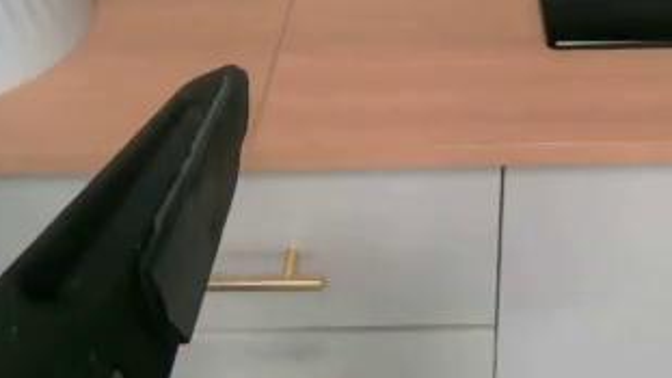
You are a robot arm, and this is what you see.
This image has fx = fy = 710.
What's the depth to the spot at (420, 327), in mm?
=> 650mm.
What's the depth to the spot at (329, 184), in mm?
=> 491mm.
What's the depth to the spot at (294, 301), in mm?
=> 625mm.
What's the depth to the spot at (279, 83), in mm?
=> 495mm.
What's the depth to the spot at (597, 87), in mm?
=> 455mm.
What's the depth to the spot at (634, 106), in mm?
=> 440mm.
